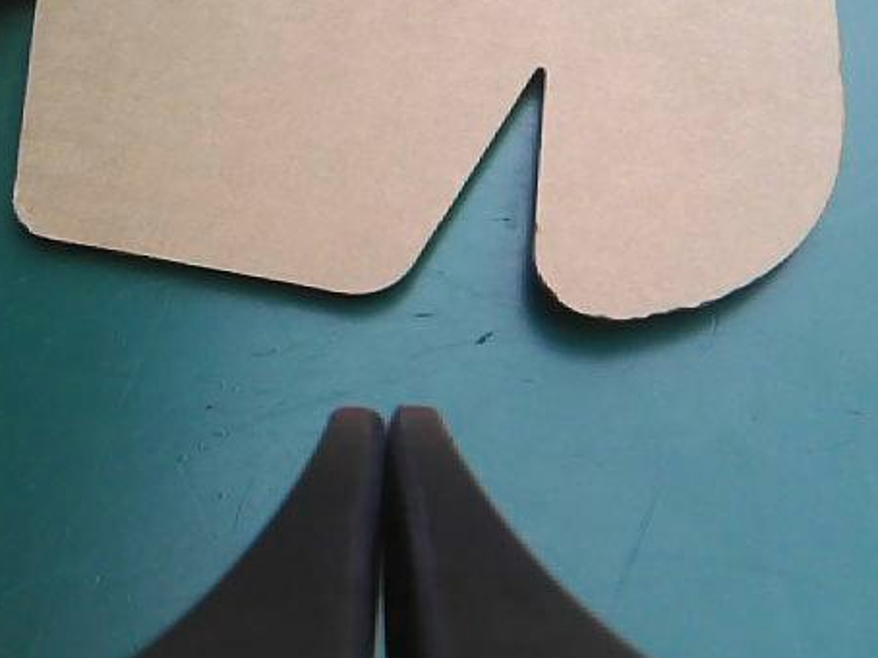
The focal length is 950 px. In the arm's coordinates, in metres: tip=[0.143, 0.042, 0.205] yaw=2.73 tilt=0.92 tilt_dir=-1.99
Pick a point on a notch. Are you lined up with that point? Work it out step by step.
Notch: at (538, 76)
Spot straight below the gripper: (367, 633)
Offset right in the picture ≈ 0.049 m
Offset up in the picture ≈ 0.159 m
Picture right, in the arm's axes = (cos(yaw), sin(yaw)) = (cos(2.73), sin(2.73)) = (-0.916, 0.400)
Picture up, in the arm's axes = (-sin(yaw), cos(yaw)) = (-0.400, -0.916)
Move = offset right × picture right + offset up × picture up = 0.049 × (-0.916, 0.400) + 0.159 × (-0.400, -0.916) = (-0.108, -0.126) m
Target = tip + move = (0.143, 0.042) + (-0.108, -0.126) = (0.035, -0.084) m
Distance to move = √((-0.108)² + (-0.126)²) = 0.166 m
Lined up (within 0.02 m)? 0.166 ≥ 0.02, so no
